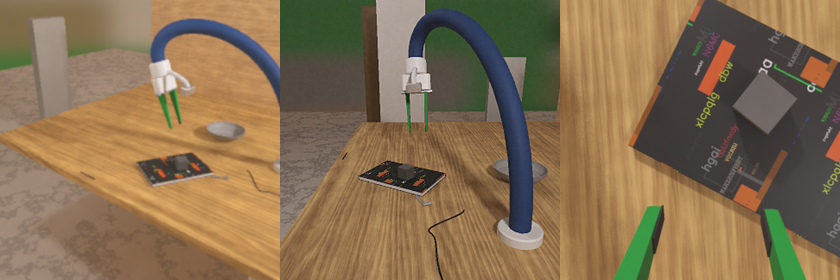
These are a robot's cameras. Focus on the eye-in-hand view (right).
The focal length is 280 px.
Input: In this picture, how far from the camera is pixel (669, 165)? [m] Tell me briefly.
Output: The estimated depth of pixel (669, 165) from the camera is 0.252 metres.
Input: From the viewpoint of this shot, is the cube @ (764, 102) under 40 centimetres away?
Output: yes
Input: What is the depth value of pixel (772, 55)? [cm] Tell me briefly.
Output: Pixel (772, 55) lies at roughly 23.4 centimetres from the camera.
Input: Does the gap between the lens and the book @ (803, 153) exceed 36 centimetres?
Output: no
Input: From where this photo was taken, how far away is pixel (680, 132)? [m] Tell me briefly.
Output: The camera sees pixel (680, 132) at a depth of 0.249 metres.
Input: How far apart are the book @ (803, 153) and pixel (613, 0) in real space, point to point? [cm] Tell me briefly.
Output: The actual distance between the book @ (803, 153) and pixel (613, 0) is close to 22.1 centimetres.
